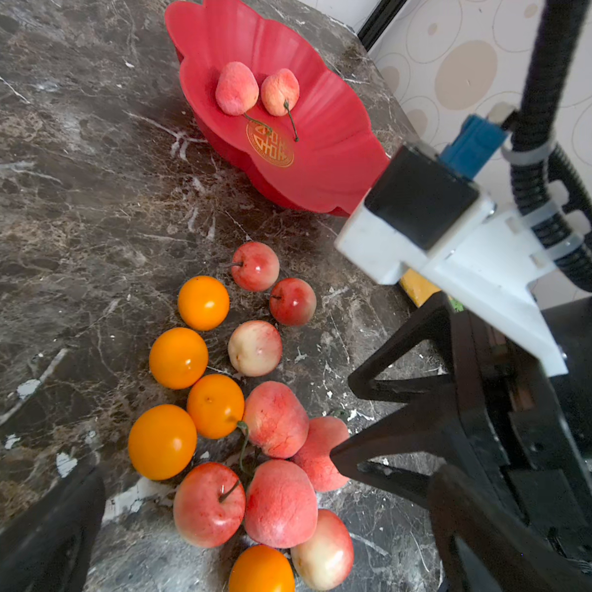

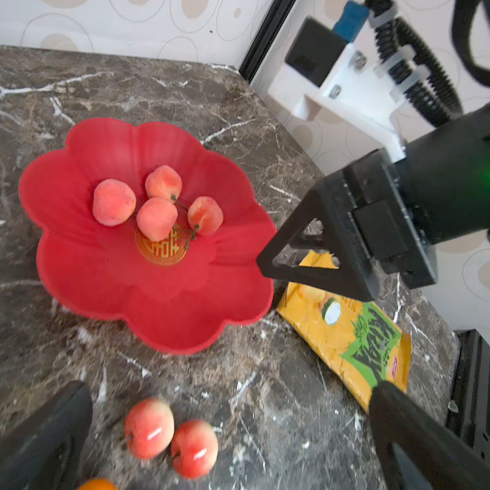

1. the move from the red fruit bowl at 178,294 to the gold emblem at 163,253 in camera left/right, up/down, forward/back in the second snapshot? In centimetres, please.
Left: 1.9 cm / up: 3.9 cm / forward: 1.8 cm
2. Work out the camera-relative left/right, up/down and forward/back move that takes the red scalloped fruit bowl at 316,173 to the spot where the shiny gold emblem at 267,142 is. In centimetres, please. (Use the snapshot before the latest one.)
Left: 5.6 cm / up: 2.3 cm / back: 2.4 cm
